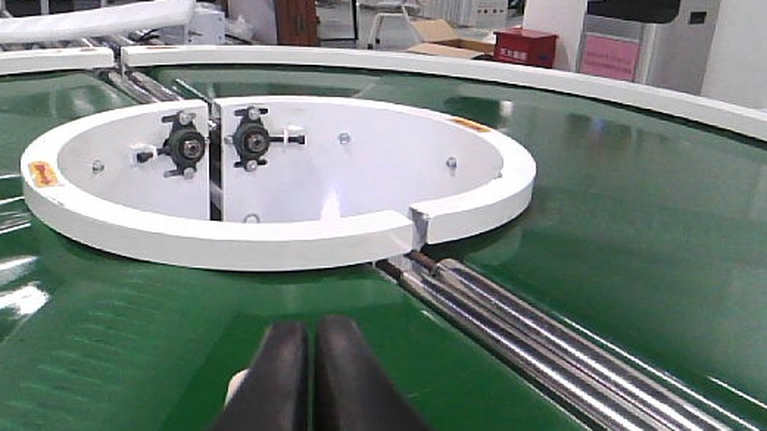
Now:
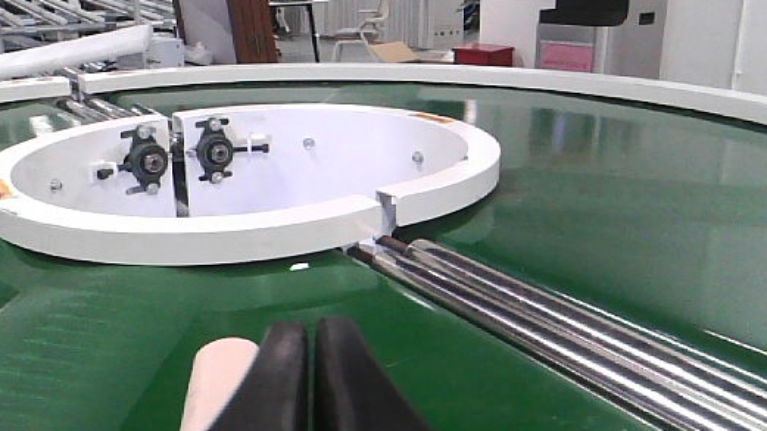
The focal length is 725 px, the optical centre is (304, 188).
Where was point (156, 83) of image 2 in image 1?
[197, 59]
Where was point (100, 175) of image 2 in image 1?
[140, 158]
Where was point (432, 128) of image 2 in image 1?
[468, 137]
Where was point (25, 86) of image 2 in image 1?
[70, 55]
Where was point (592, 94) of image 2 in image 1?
[632, 105]
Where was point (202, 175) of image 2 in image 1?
[237, 162]
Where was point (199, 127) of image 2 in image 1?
[238, 115]
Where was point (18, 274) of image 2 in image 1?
[62, 264]
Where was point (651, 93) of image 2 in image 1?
[691, 110]
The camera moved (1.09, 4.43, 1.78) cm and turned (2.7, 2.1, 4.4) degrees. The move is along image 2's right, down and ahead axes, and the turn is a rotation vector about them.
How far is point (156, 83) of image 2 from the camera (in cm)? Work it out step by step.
Match in image 1: (197, 59)
Lens distortion: small
Corrected for the turn = (197, 59) rotated by (-2.7, -2.1, -4.4) degrees = (162, 103)
Disparity in y = 103 - 83 = 20 px
Pixels from centre = 103 - 188 = -85 px
Depth = (focal length * move down - pixels from centre * move ahead) / disparity = (725 * 4.43 - (-85) * 1.78) / 20 = (3211.75 - (-151.3)) / 20 = 3363.05 / 20 = 168.2 cm
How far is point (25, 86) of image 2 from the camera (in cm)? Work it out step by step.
Match in image 1: (70, 55)
Lens distortion: small
Corrected for the turn = (70, 55) rotated by (-2.7, -2.1, -4.4) degrees = (34, 108)
Disparity in y = 108 - 86 = 22 px
Pixels from centre = 108 - 188 = -80 px
Depth = (focal length * move down - pixels from centre * move ahead) / disparity = (725 * 4.43 - (-80) * 1.78) / 22 = (3211.75 - (-142.4)) / 22 = 3354.15 / 22 = 152.5 cm
